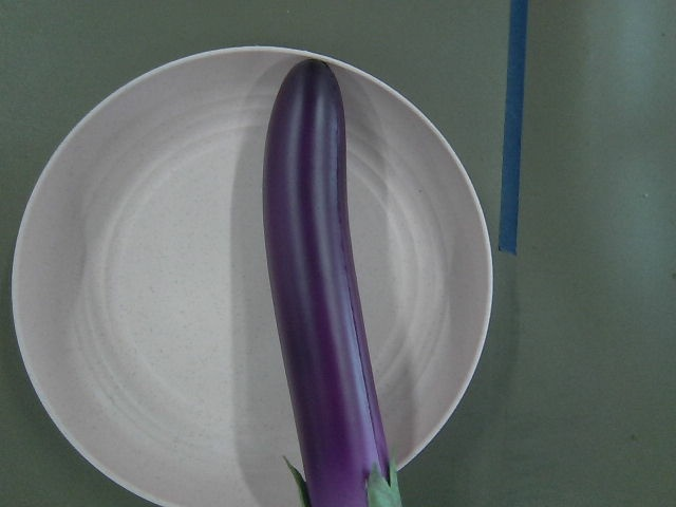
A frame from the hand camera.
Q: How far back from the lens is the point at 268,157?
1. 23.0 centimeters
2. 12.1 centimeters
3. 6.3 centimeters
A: 1
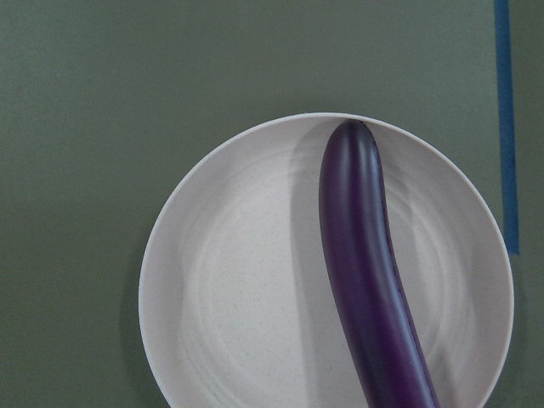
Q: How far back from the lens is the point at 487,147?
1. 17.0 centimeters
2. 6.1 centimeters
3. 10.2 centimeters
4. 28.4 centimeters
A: 4
